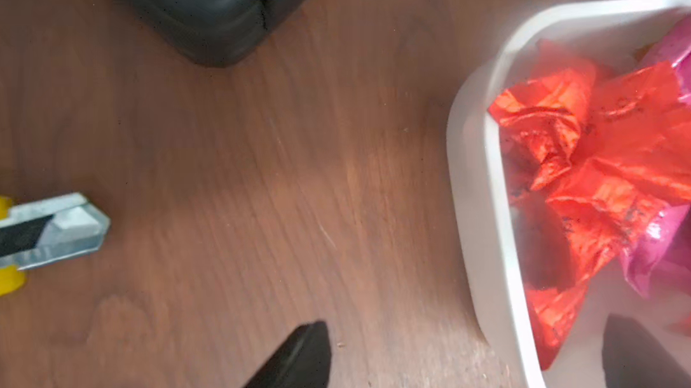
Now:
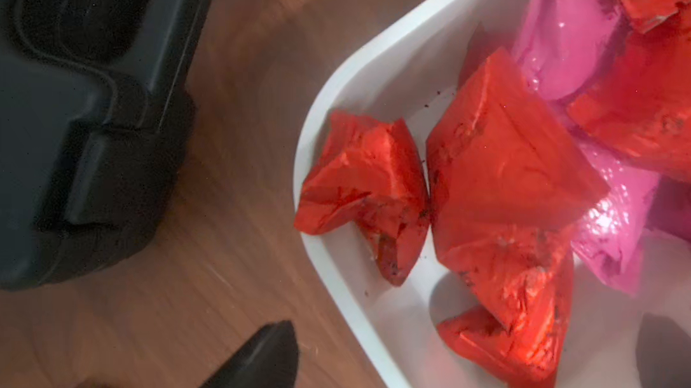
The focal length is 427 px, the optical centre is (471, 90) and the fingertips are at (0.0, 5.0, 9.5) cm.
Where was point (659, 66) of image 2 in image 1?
out of view
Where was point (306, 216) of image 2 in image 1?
[500, 105]
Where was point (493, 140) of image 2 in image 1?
[649, 121]
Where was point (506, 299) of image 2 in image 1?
[585, 256]
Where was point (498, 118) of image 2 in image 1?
[656, 107]
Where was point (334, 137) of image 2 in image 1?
[546, 56]
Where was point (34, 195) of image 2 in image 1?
out of view
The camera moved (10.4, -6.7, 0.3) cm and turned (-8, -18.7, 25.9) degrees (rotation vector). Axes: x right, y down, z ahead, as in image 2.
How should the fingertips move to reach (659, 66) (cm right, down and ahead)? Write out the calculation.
In image 1: out of view, so can't triangulate
Depth: about 13.6 cm
Right of the camera = (x - centre x) * depth / focal length = (659 - 471) * 13.6 / 427 = 6.0 cm
Down from the camera = (y - centre y) * depth / focal length = (66 - 90) * 13.6 / 427 = -0.8 cm
From the fingertips = (right, down, depth) - fingertips = (6.0, -0.8, 13.6) - (0.0, 5.0, 9.5) = (6.0, -5.8, 4.1) cm
Between the fingers? no
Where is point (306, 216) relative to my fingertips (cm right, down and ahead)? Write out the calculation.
In image 1: (500, 105)
Lens distortion: small
Corrected for the turn = (500, 105) rotated by (8, 18.7, -25.9) degrees = (635, -3)
Shift in x = 635 - 306 = 329 px
Pixels from centre = 635 - 471 = 164 px
Depth = (focal length * move right - pixels from centre * move ahead) / shift = (427 * 10.4 - 164 * 0.3) / 329 = (4440.8 - 49.2) / 329 = 4391.6 / 329 = 13.3 cm
Right of the camera: about -5.1 cm
Down from the camera: about 3.6 cm
From the fingertips = (right, down, depth) - fingertips = (-5.1, 3.6, 13.3) - (0.0, 5.0, 9.5) = (-5.1, -1.4, 3.8) cm
Between the fingers? no
